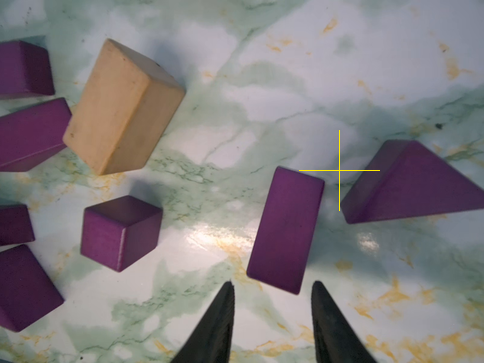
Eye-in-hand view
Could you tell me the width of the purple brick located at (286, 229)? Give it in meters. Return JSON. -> {"answer_m": 0.030}
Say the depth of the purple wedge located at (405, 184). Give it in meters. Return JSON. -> {"answer_m": 0.084}
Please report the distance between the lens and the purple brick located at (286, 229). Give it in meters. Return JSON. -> {"answer_m": 0.112}
